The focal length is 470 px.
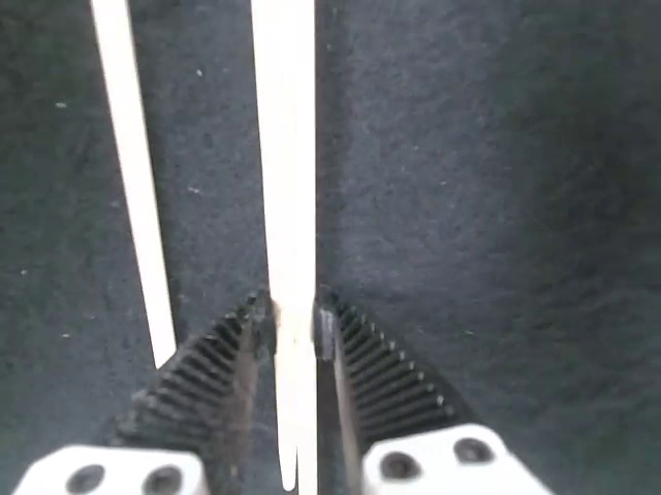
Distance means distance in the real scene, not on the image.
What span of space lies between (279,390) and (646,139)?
4.39 inches

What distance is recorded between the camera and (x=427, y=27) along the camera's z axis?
9.8 centimetres

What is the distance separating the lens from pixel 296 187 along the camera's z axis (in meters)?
0.112

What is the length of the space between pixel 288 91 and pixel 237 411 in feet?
0.224

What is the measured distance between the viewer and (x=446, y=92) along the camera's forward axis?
0.104m

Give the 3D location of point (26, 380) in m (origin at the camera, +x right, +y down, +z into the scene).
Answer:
(-0.087, 0.041, 0.137)

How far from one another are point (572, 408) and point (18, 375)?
16.6 cm

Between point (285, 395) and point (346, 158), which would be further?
point (285, 395)

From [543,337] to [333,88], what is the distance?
0.292 feet

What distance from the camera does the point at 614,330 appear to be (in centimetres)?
13.0

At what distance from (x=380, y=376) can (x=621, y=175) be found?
7.5cm

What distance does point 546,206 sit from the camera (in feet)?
0.375

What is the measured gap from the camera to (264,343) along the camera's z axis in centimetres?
11.5

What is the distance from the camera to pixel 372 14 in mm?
97

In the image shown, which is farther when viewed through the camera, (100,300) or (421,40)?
(100,300)

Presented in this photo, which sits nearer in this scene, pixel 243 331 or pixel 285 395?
pixel 243 331

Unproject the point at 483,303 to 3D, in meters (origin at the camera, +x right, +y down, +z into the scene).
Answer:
(0.043, 0.017, 0.126)

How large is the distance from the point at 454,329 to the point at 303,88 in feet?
0.249

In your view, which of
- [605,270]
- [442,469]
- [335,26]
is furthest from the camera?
[605,270]

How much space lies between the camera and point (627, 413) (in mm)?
145

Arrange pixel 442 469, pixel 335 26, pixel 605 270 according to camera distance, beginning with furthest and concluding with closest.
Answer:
pixel 605 270, pixel 335 26, pixel 442 469

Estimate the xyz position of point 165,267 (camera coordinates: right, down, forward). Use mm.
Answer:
(-41, 7, 122)

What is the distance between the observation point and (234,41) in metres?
0.099
